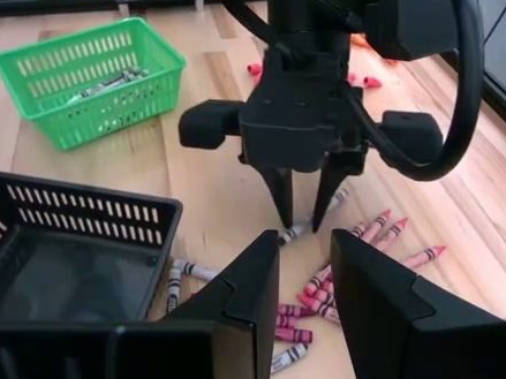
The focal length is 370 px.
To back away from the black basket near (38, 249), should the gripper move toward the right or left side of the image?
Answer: right
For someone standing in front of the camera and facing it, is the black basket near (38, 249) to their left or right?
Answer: right
